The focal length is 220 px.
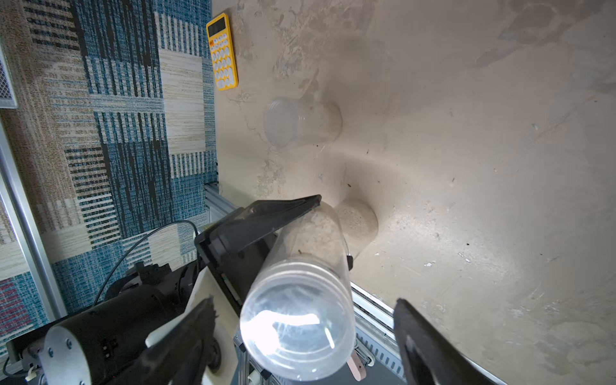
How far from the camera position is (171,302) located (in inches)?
7.85

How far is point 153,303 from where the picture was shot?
18.3 cm

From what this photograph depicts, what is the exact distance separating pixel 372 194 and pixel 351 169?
54mm

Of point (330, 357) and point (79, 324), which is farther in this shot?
point (79, 324)

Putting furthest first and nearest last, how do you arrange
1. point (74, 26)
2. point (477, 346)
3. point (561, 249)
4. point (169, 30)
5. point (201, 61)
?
point (201, 61)
point (169, 30)
point (74, 26)
point (477, 346)
point (561, 249)

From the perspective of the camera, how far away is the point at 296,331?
0.099m

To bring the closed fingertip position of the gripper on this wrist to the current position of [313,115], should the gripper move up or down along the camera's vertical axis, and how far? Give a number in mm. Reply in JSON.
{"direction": "up", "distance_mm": 151}

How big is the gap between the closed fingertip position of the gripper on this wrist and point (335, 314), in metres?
0.013

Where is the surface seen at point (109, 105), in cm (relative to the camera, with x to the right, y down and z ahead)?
(-44.9, -18.3, 49.7)

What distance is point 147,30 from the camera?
1.659 feet

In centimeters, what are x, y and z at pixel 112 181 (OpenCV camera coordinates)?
(-48.7, -2.3, 54.8)

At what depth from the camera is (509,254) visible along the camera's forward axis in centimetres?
26.9

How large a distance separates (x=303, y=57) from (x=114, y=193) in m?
0.569

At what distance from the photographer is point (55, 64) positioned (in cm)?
41.8

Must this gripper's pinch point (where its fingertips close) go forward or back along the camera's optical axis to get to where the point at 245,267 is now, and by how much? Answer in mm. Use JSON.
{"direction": "forward", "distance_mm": 82}

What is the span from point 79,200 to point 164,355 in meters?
0.664

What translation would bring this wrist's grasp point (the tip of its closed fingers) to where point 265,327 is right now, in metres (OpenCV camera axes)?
(-0.019, 0.008, 0.004)

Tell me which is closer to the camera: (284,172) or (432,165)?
(432,165)

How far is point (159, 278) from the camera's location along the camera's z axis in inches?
9.64

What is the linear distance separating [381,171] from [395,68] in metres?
0.139

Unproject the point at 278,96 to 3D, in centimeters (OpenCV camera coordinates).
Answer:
(-5.3, -18.2, 44.8)

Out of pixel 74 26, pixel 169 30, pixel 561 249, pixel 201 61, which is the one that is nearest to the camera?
pixel 561 249

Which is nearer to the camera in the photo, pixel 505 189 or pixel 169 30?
pixel 505 189

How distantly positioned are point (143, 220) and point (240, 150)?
35.6 centimetres

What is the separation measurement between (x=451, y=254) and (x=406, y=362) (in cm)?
28.2

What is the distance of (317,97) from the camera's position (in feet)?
1.287

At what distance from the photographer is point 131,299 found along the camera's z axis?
0.175 m
